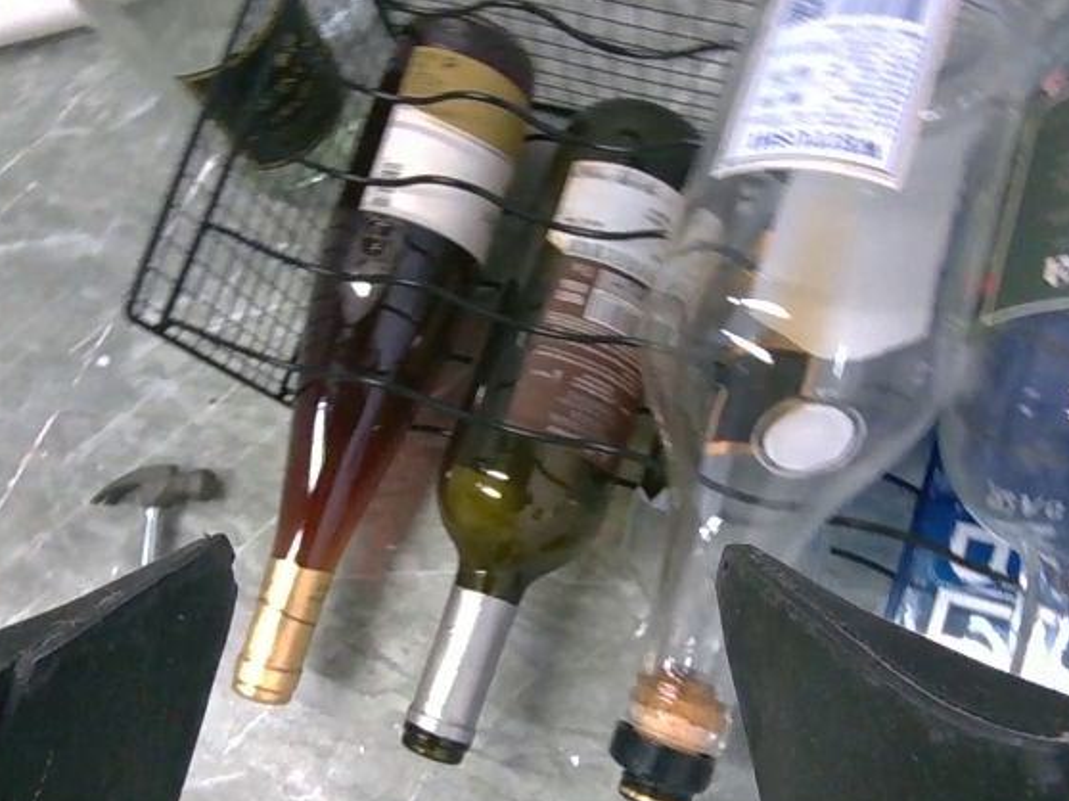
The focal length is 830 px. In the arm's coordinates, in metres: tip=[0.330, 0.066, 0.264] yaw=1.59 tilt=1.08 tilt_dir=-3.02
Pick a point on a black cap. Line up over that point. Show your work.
Black cap: at (665, 777)
Spot straight below the gripper: (593, 597)
Offset right in the image ≈ 0.032 m
Offset up in the image ≈ -0.052 m
Image right, in the arm's axes = (cos(yaw), sin(yaw)) = (cos(1.59), sin(1.59)) = (-0.019, 1.000)
Image up, in the arm's axes = (-sin(yaw), cos(yaw)) = (-1.000, -0.019)
Move = offset right × image right + offset up × image up = 0.032 × (-0.019, 1.000) + (-0.052) × (-1.000, -0.019) = (0.051, 0.033) m
New position = tip + move = (0.330, 0.066) + (0.051, 0.033) = (0.381, 0.099) m
Length of the move = √(0.051² + 0.033²) = 0.061 m
Lined up before moving (within 0.02 m)? 0.061 ≥ 0.02, so no
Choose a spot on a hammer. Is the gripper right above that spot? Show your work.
Hammer: at (158, 485)
Spot straight below the gripper: (593, 597)
Offset right in the image ≈ -0.223 m
Offset up in the image ≈ 0.057 m
Image right, in the arm's axes = (cos(yaw), sin(yaw)) = (cos(1.59), sin(1.59)) = (-0.019, 1.000)
Image up, in the arm's axes = (-sin(yaw), cos(yaw)) = (-1.000, -0.019)
Move = offset right × image right + offset up × image up = -0.223 × (-0.019, 1.000) + 0.057 × (-1.000, -0.019) = (-0.053, -0.224) m
New position = tip + move = (0.330, 0.066) + (-0.053, -0.224) = (0.277, -0.158) m
Length of the move = √((-0.053)² + (-0.224)²) = 0.230 m
Lined up (within 0.02 m)? 0.230 ≥ 0.02, so no
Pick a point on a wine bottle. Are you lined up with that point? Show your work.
Wine bottle: at (271, 91)
Spot straight below the gripper: (593, 597)
Offset right in the image ≈ -0.136 m
Offset up in the image ≈ 0.228 m
Image right, in the arm's axes = (cos(yaw), sin(yaw)) = (cos(1.59), sin(1.59)) = (-0.019, 1.000)
Image up, in the arm's axes = (-sin(yaw), cos(yaw)) = (-1.000, -0.019)
Move = offset right × image right + offset up × image up = -0.136 × (-0.019, 1.000) + 0.228 × (-1.000, -0.019) = (-0.225, -0.140) m
New position = tip + move = (0.330, 0.066) + (-0.225, -0.140) = (0.105, -0.074) m
Length of the move = √((-0.225)² + (-0.140)²) = 0.265 m
Lined up (within 0.02 m)? 0.265 ≥ 0.02, so no
